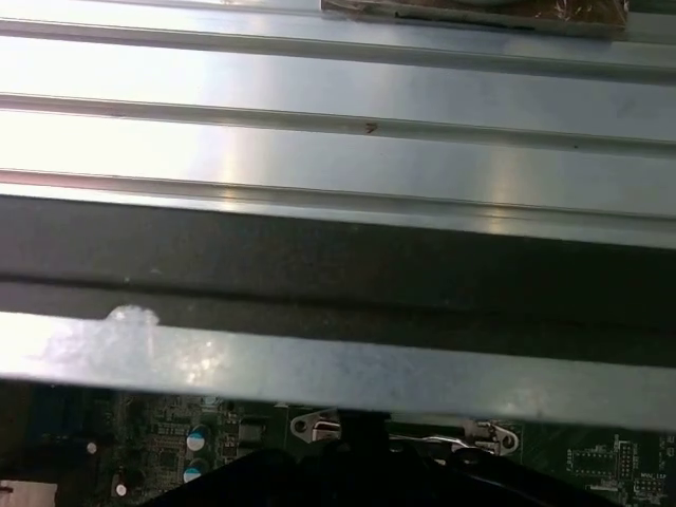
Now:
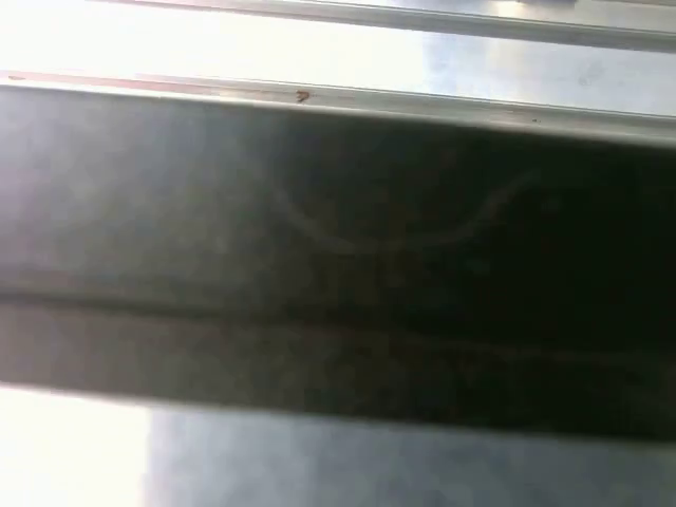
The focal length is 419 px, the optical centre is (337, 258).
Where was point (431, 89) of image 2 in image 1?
[487, 122]
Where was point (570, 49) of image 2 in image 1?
[608, 85]
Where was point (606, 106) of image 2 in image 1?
[641, 135]
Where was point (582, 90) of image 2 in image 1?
[619, 121]
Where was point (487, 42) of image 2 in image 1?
[535, 81]
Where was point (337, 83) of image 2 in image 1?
[405, 118]
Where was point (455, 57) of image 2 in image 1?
[508, 94]
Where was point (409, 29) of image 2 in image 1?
[466, 69]
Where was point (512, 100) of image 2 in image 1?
[558, 132]
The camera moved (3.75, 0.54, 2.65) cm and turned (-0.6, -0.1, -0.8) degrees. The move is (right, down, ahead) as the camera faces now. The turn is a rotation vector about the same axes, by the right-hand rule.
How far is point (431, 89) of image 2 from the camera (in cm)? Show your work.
Match in image 1: (487, 122)
Lens distortion: small
Corrected for the turn = (487, 122) rotated by (0.6, 0.1, 0.8) degrees = (490, 119)
Disparity in x = 490 − 431 = 59 px
Pixels from centre = 490 − 337 = 153 px
Depth = (focal length × move right − pixels from centre × move ahead) / disparity = (419 × 3.75 − 153 × 2.65) / 59 = (1571.25 − 405.45) / 59 = 1165.8 / 59 = 19.8 cm
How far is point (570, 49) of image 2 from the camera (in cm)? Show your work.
Match in image 1: (608, 85)
Lens distortion: small
Corrected for the turn = (608, 85) rotated by (0.6, 0.1, 0.8) degrees = (613, 83)
Disparity in x = 613 − 570 = 43 px
Pixels from centre = 613 − 337 = 276 px
Depth = (focal length × move right − pixels from centre × move ahead) / disparity = (419 × 3.75 − 276 × 2.65) / 43 = (1571.25 − 731.4) / 43 = 839.85 / 43 = 19.5 cm
